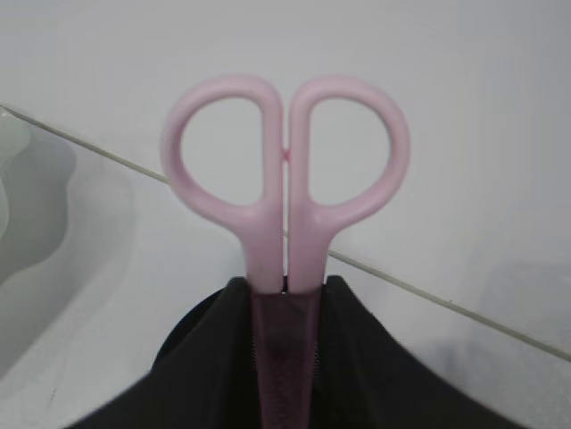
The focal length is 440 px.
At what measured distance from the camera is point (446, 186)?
33.9 cm

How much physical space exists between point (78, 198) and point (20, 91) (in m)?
0.142

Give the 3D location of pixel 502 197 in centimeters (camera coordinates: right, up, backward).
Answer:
(16.4, 0.1, -33.5)

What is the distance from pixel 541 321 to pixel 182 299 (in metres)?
0.219

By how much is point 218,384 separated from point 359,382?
0.023 meters

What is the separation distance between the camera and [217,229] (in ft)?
0.983

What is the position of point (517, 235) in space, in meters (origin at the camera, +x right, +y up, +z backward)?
(0.163, -0.027, -0.313)

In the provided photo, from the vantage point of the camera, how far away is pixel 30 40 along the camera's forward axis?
1.406ft

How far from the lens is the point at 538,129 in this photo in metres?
0.389

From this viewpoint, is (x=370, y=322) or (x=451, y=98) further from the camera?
(x=451, y=98)

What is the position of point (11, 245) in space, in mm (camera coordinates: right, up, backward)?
(-175, -30, -279)

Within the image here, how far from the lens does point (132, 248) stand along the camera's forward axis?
28.6 centimetres

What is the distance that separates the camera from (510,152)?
1.207 ft

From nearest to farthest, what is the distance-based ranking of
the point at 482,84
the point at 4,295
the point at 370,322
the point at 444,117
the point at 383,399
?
the point at 383,399
the point at 370,322
the point at 4,295
the point at 444,117
the point at 482,84

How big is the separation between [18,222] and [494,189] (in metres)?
0.341

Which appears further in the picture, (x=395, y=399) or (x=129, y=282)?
(x=129, y=282)

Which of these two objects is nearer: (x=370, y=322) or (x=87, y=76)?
(x=370, y=322)

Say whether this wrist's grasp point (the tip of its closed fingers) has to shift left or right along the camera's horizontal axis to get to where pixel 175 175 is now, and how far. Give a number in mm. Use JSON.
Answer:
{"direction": "left", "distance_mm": 25}

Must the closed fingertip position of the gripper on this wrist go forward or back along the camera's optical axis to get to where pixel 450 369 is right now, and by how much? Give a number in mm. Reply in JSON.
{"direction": "forward", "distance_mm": 128}

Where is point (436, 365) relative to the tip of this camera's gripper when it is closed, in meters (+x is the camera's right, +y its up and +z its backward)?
(0.086, -0.070, -0.129)

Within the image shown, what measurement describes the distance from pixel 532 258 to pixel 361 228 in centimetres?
11.6

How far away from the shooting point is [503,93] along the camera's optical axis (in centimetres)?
41.9

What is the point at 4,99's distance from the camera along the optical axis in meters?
0.371

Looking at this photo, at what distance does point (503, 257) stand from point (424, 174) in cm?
8.4

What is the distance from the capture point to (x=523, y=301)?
27.9 centimetres

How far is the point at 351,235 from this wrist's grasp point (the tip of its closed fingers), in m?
0.189

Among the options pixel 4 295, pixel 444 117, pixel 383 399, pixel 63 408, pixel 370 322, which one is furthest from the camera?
pixel 444 117
